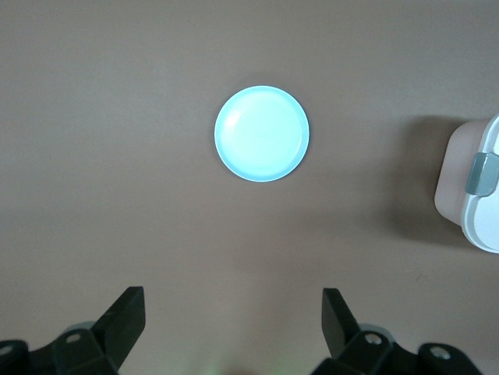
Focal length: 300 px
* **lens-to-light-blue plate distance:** 60 cm
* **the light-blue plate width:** 19 cm
